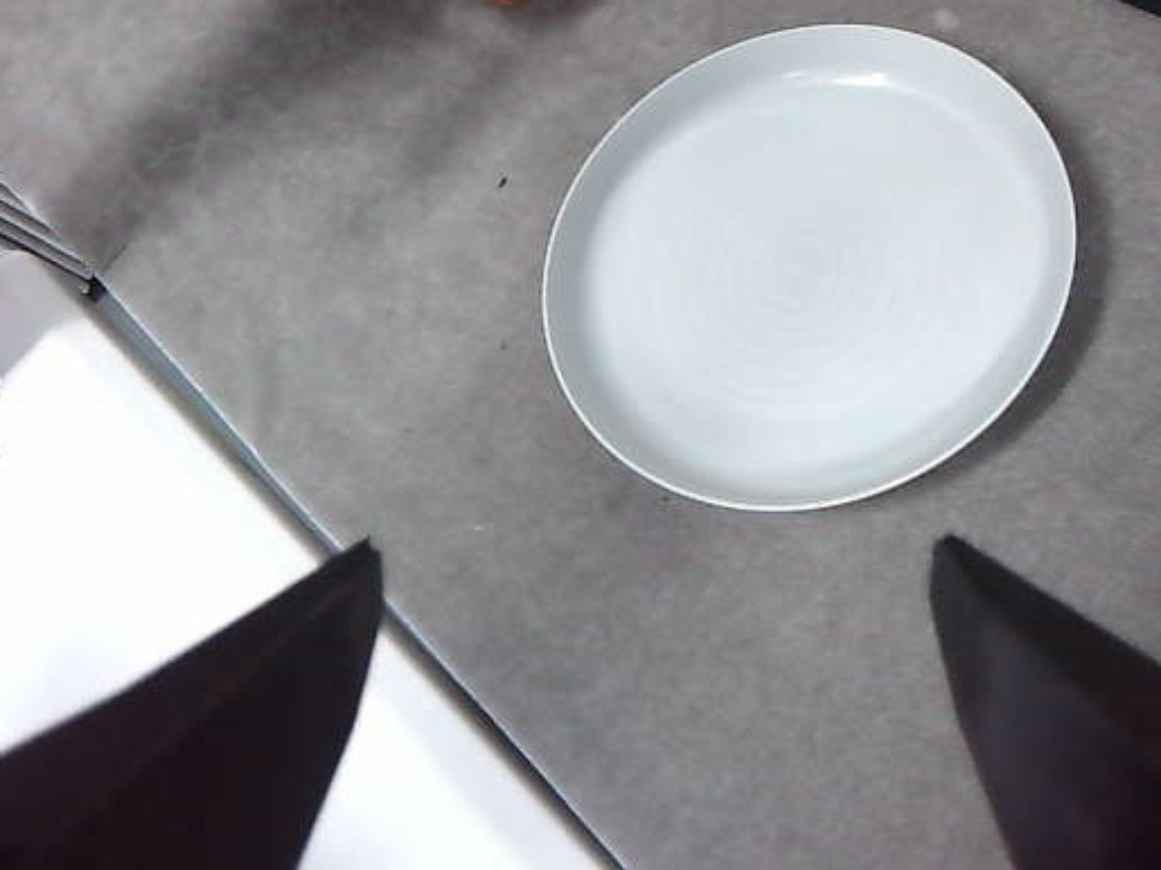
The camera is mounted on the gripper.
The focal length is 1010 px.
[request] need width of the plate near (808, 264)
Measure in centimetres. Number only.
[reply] 18.5
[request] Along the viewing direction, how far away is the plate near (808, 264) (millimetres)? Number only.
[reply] 363
